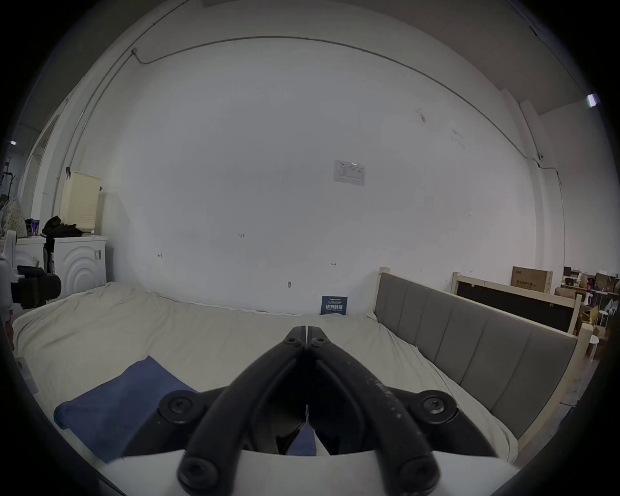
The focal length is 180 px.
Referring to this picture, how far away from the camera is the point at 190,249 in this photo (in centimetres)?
107.6

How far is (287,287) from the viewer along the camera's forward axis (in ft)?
3.82

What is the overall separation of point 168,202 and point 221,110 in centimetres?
80.3

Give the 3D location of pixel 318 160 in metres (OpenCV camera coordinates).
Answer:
(0.059, -0.598, 1.160)

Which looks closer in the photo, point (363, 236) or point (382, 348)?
point (382, 348)

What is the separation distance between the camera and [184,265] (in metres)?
1.07

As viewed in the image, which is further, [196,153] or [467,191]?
[467,191]

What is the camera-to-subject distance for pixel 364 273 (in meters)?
1.22

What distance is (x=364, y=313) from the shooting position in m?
1.18

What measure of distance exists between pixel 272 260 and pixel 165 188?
974 mm

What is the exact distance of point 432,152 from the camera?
1267 mm

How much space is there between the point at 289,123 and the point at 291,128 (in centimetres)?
4.6

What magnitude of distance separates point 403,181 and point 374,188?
10.79 inches

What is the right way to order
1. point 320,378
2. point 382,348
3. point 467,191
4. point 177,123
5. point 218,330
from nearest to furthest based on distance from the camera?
point 320,378
point 382,348
point 218,330
point 177,123
point 467,191

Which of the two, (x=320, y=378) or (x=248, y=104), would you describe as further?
(x=248, y=104)

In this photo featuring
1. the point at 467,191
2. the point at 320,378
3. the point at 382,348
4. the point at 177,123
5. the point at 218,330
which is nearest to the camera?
the point at 320,378

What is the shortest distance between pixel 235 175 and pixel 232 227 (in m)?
0.35

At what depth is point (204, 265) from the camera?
3.582ft

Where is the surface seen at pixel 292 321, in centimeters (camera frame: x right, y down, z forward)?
(-10.1, 42.2, 100.1)

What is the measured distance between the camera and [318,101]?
3.719 feet

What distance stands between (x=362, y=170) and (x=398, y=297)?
886 mm

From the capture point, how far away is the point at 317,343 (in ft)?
0.28

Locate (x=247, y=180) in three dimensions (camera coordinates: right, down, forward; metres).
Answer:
(-0.412, -0.449, 1.107)
